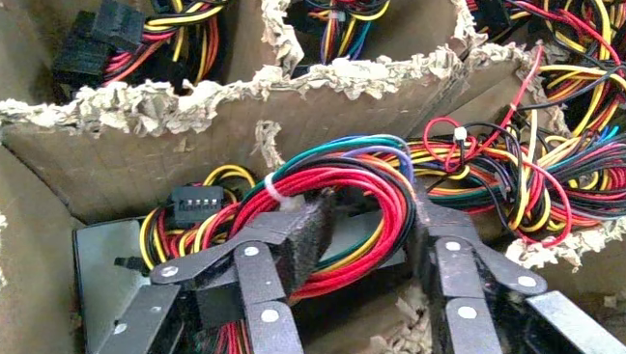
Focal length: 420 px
Check whether the spot at x=438, y=93 lies at a greater depth than the spot at x=30, y=190.
A: No
B: Yes
B

Which is the more faraway one, the spot at x=173, y=83 or the spot at x=12, y=295?
A: the spot at x=173, y=83
B: the spot at x=12, y=295
A

Tell me how far into the scene the spot at x=70, y=12 sits, measured from the camera.
A: 3.5 cm
B: 6.4 cm
C: 20.9 cm
D: 11.5 cm
C

Estimate, in the real 3D scene, the distance from the spot at x=30, y=190 to the spot at x=99, y=193.
A: 2.0 cm
B: 0.7 cm
C: 3.4 cm
D: 1.2 cm
C

Depth reading at the spot at x=43, y=238?
A: 26.3 cm
B: 16.1 cm
C: 9.9 cm
B

I want to know how far the spot at x=99, y=193 is from the camera.
A: 18.8 cm
B: 39.0 cm
C: 9.0 cm
A

Estimate how far the spot at x=438, y=93 lies from the spot at x=173, y=83 in the physical scene.
A: 24.1 cm
B: 12.5 cm
B

